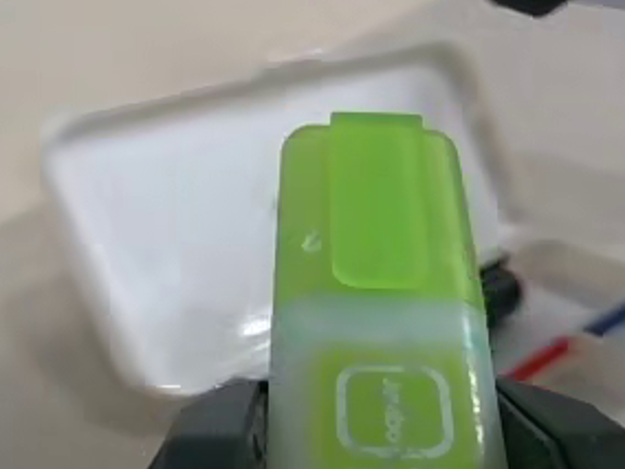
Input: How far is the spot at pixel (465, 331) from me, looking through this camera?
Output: Its depth is about 3.6 inches.
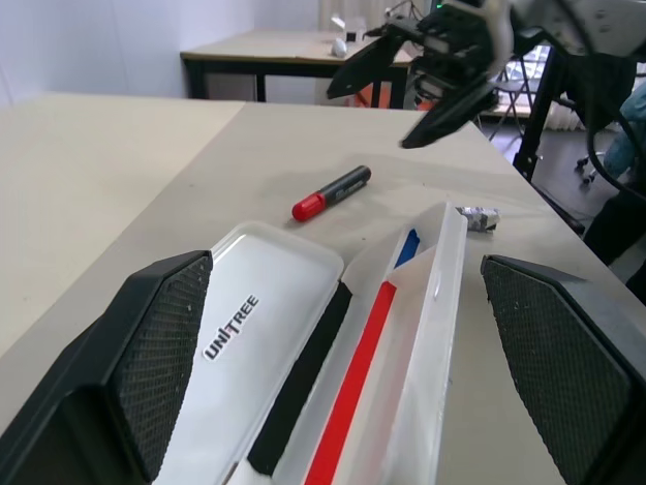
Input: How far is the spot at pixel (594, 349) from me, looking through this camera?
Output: Its depth is about 2.5 inches.
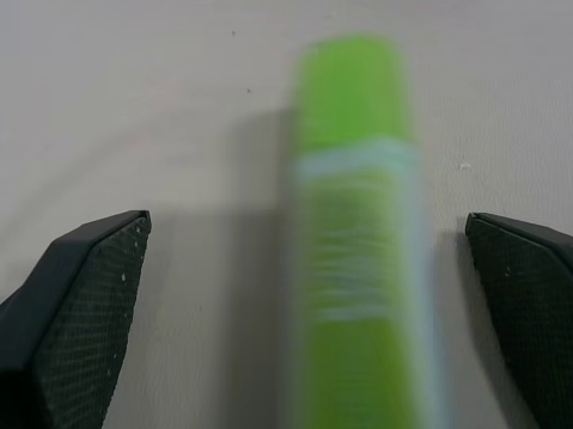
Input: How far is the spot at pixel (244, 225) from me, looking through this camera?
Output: Its depth is about 4.2 inches.
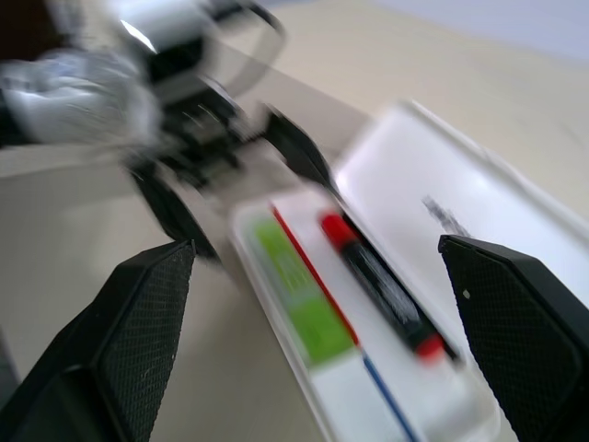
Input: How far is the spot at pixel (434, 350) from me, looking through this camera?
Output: Its depth is about 8.4 inches.
